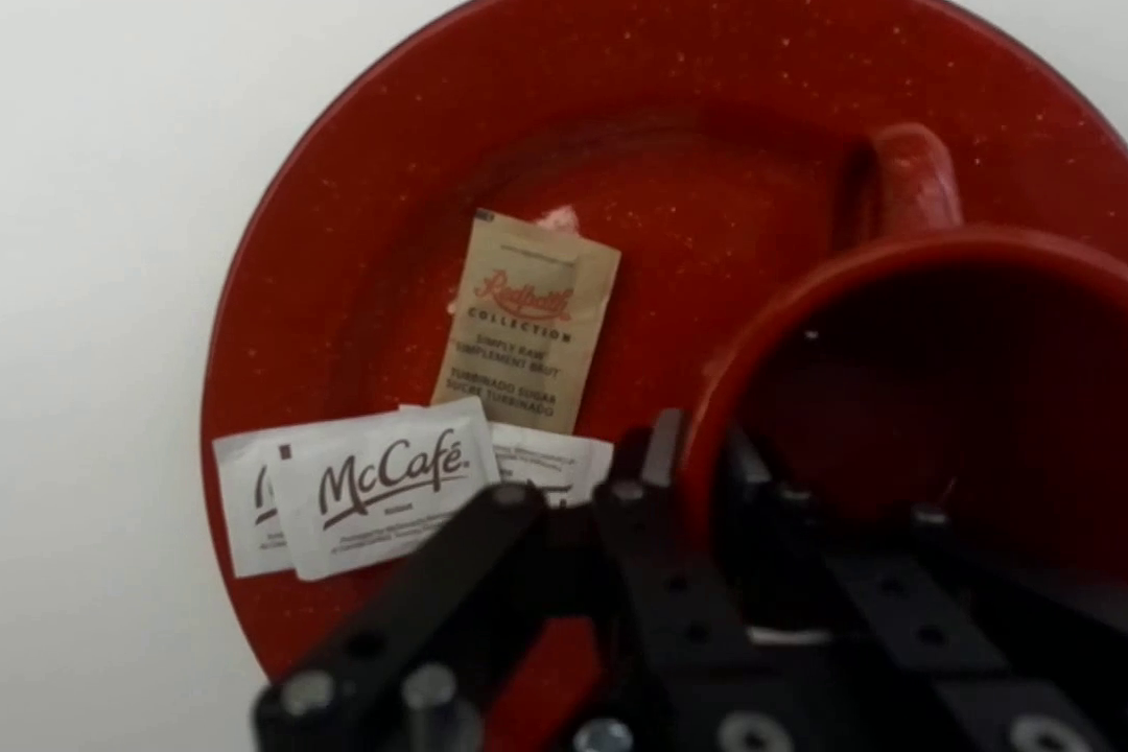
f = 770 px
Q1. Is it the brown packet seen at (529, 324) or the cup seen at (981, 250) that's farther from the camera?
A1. The brown packet.

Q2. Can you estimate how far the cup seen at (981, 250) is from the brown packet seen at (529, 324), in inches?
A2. 5 inches.

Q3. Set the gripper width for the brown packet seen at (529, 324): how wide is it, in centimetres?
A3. 4 centimetres.

